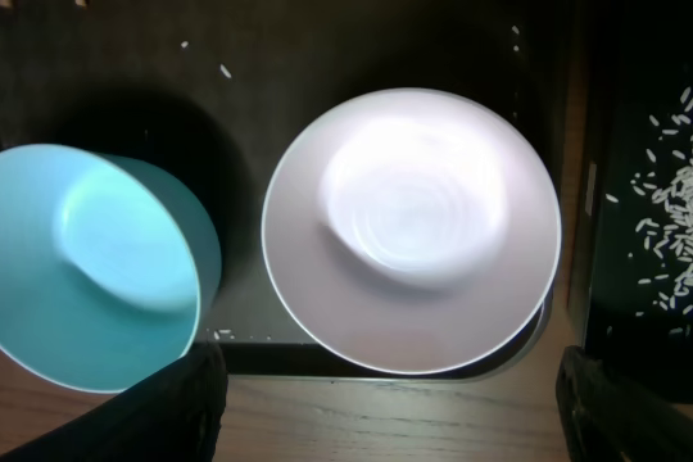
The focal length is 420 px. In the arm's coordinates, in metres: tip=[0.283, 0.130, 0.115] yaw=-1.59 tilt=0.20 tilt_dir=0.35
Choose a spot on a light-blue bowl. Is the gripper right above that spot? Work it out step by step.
Light-blue bowl: pixel (100, 261)
Spot straight below the gripper: (405, 240)
Offset right in the picture ~ -0.171 m
Offset up in the picture ~ -0.017 m
Picture right, in the arm's axes = (cos(yaw), sin(yaw)) = (cos(-1.59), sin(-1.59)) = (-0.019, -1.000)
Picture up, in the arm's axes = (-sin(yaw), cos(yaw)) = (1.000, -0.019)
Move = offset right * picture right + offset up * picture up = -0.171 * (-0.019, -1.000) + (-0.017) * (1.000, -0.019) = (-0.014, 0.171) m
Goal = tip + move = (0.283, 0.130) + (-0.014, 0.171) = (0.269, 0.301) m
Length of the move = sqrt((-0.014)**2 + 0.171**2) = 0.172 m
Lined up (within 0.02 m)? 0.172 >= 0.02, so no
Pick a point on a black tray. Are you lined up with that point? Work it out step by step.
Black tray: pixel (98, 82)
Spot straight below the gripper: (405, 240)
Offset right in the picture ~ -0.155 m
Offset up in the picture ~ 0.078 m
Picture right, in the arm's axes = (cos(yaw), sin(yaw)) = (cos(-1.59), sin(-1.59)) = (-0.019, -1.000)
Picture up, in the arm's axes = (-sin(yaw), cos(yaw)) = (1.000, -0.019)
Move = offset right * picture right + offset up * picture up = -0.155 * (-0.019, -1.000) + 0.078 * (1.000, -0.019) = (0.081, 0.154) m
Goal = tip + move = (0.283, 0.130) + (0.081, 0.154) = (0.364, 0.284) m
Length of the move = sqrt(0.081**2 + 0.154**2) = 0.174 m
Lined up (within 0.02 m)? 0.174 >= 0.02, so no
